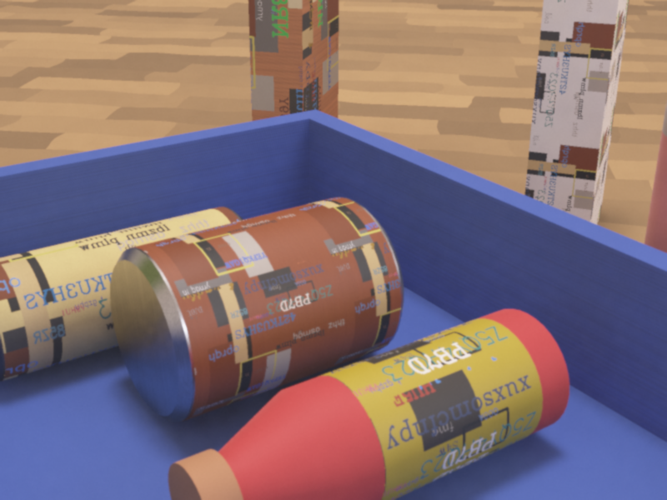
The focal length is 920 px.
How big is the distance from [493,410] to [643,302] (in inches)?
3.22

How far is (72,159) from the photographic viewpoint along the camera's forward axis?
1.549 feet

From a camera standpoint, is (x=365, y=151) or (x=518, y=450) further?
(x=365, y=151)

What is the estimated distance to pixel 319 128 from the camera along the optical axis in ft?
1.756

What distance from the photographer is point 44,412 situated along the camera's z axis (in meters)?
0.391

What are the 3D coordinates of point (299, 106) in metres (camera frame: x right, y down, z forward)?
(-0.023, -0.097, 0.618)

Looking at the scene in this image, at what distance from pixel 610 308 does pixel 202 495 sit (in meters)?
0.190

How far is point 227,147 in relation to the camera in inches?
20.33

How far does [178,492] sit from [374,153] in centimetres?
24.4

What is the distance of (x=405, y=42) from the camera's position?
110.6 centimetres

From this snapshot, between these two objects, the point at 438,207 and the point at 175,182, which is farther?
the point at 175,182

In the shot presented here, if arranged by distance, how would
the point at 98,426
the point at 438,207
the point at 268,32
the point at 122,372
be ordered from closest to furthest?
the point at 98,426, the point at 122,372, the point at 438,207, the point at 268,32

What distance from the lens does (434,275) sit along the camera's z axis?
477 millimetres

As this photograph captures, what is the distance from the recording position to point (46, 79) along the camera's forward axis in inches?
36.61

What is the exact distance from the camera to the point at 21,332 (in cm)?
39.1

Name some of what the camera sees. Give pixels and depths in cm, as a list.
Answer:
- can (253, 305): 36.2 cm

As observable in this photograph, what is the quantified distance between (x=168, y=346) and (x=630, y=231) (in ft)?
1.126

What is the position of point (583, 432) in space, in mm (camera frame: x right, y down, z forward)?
(103, 76, 380)
